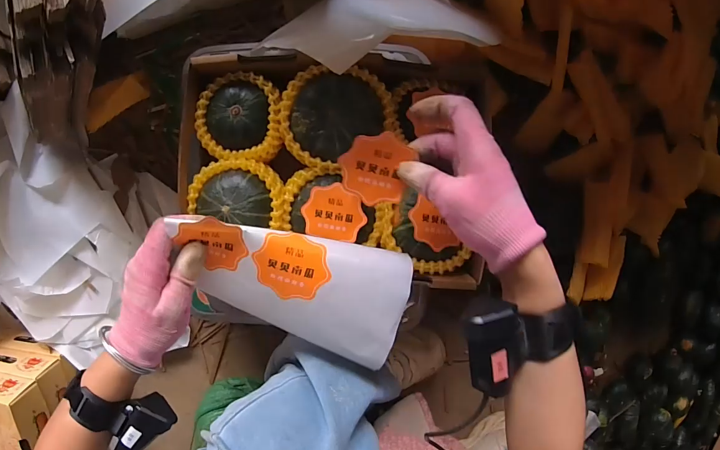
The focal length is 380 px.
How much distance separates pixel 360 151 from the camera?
287 mm

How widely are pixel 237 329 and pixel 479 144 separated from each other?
0.450 metres

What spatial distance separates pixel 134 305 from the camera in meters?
0.249

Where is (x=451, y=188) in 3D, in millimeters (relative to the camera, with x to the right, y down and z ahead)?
(63, -26, 258)

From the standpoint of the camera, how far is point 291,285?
0.965 ft

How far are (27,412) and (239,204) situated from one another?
1.360 feet

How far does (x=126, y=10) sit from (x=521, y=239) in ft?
1.275

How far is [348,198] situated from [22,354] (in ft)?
1.862

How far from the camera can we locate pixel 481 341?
24.7 centimetres

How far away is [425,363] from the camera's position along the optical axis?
516 mm

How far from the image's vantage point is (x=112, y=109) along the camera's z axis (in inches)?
17.82

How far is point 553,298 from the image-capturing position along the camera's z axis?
0.252 m

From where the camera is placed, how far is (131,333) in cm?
25.0

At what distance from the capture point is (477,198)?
247 mm

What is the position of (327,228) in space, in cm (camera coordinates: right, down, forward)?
(-3.1, 0.3, 36.5)

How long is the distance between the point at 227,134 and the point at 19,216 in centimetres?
40.5

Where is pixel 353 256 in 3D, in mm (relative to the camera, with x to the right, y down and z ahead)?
(-5, 25, 303)
